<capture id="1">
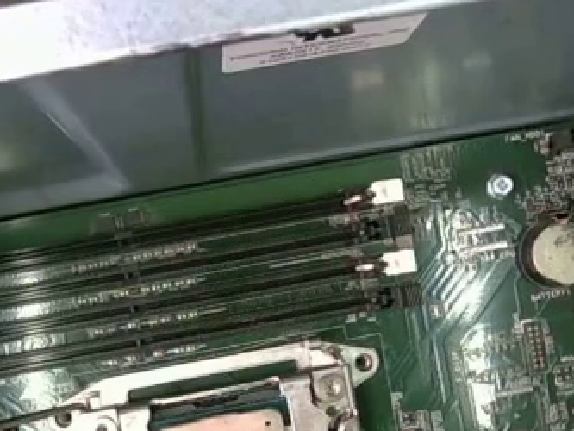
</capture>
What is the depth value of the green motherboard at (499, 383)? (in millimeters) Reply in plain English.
It's 218 millimeters away.
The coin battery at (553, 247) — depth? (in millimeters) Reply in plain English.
Depth: 217 millimeters.
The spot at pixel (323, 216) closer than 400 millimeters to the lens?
Yes
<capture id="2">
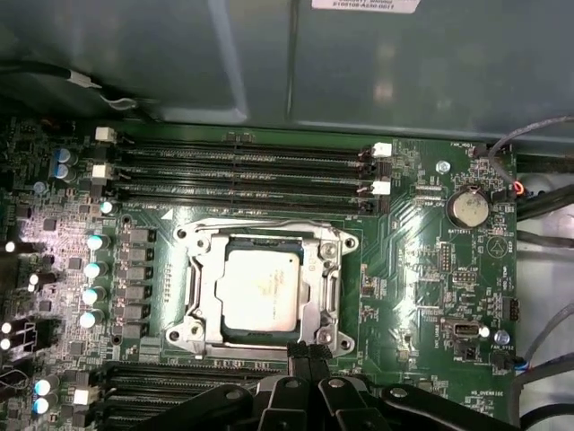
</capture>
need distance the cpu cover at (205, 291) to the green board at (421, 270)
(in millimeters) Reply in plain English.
I get 122 millimeters.
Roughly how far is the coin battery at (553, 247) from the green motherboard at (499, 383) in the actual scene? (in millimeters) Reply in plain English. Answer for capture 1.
I get 46 millimeters.
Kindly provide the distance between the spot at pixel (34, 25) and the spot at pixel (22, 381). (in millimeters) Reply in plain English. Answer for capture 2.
Around 181 millimeters.
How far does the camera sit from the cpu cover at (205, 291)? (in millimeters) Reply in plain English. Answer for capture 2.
Its depth is about 193 millimeters.
